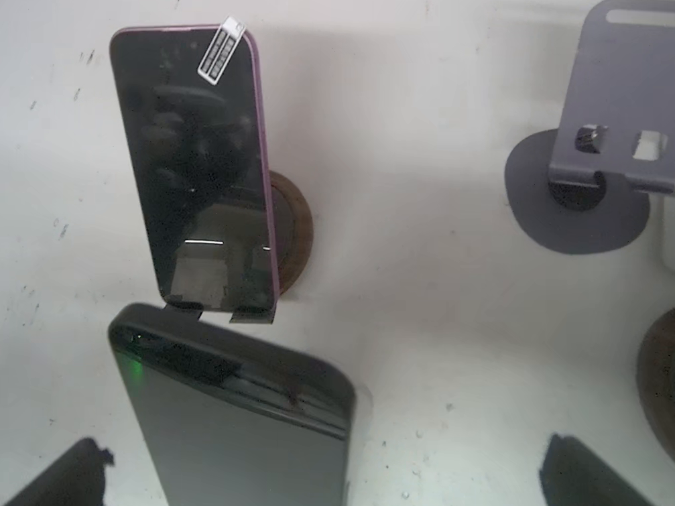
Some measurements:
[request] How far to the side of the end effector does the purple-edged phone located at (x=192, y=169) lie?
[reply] left by 7.0 cm
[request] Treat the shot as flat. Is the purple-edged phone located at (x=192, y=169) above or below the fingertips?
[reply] above
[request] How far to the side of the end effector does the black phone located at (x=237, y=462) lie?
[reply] left by 2.9 cm
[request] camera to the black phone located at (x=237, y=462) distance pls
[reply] 14.2 cm
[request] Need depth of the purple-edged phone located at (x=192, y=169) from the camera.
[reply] 22.9 cm
